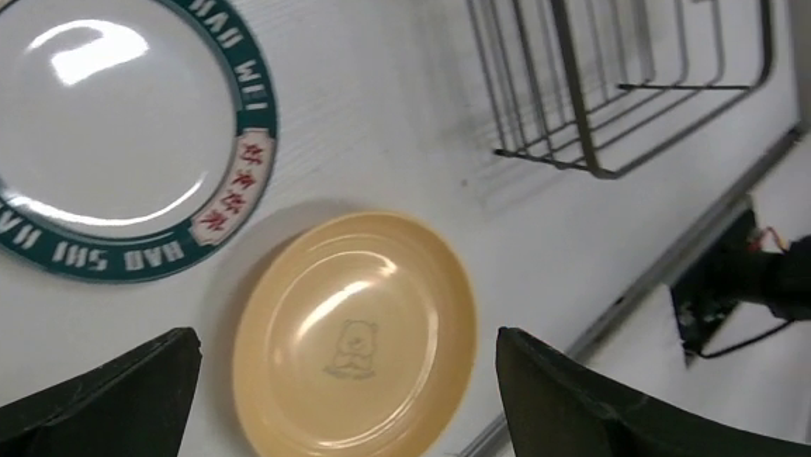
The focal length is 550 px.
Prompt: Please say if the ringed plate at (94, 104) is on the left or right of the tool.
Response: left

Prompt: whats the distance gripper tips -> the yellow plate at (354, 352)
[meters]
Response: 0.254 m

Prompt: Tool tip moves 0.1 m along its heading. Still short of the ringed plate at (94, 104) afterwards? Answer yes or no.
Response: yes

